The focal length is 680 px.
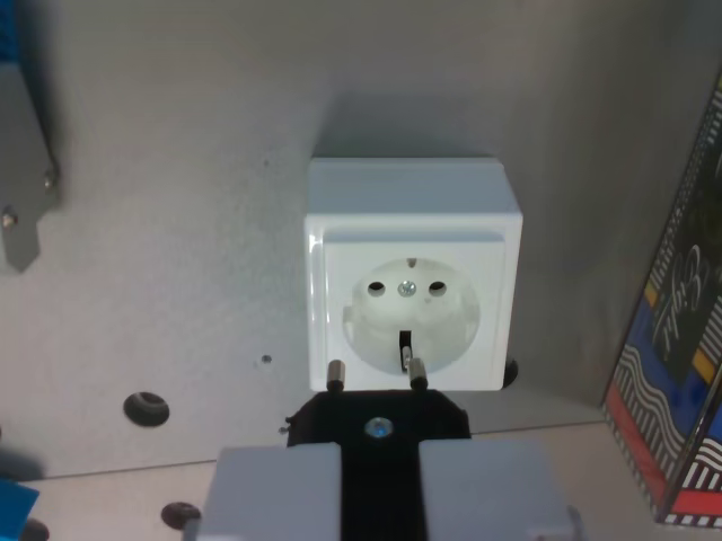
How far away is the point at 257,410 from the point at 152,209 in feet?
0.303

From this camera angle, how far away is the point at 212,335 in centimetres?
25.9

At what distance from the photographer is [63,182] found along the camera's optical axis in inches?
9.01

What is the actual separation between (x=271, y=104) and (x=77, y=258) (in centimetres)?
9.0

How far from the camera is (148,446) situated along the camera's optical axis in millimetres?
284

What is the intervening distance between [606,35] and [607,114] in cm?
2.5

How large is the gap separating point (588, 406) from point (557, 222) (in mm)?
84

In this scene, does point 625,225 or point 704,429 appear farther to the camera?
point 625,225

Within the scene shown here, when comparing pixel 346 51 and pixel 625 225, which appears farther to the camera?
pixel 625 225

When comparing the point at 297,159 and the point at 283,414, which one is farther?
the point at 283,414

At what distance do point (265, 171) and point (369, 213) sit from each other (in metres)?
0.055

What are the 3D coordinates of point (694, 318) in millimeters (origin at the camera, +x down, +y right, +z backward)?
(13, 101, -214)

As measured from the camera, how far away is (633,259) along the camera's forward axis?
24.7cm

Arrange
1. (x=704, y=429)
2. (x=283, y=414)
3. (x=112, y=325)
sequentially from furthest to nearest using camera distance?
(x=283, y=414) > (x=112, y=325) > (x=704, y=429)

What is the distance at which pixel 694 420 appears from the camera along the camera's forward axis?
8.22 inches

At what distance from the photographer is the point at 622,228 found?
241mm

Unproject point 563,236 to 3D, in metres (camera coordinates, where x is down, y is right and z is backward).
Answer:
(-0.014, 0.068, -0.242)

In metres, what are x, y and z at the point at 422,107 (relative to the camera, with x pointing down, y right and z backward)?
(-0.054, 0.017, -0.220)

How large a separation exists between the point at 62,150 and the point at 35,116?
0.016m

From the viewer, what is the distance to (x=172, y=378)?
0.268 meters

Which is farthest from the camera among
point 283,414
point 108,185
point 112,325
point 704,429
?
point 283,414

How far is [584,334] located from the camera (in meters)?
0.261

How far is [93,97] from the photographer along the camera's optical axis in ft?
0.710
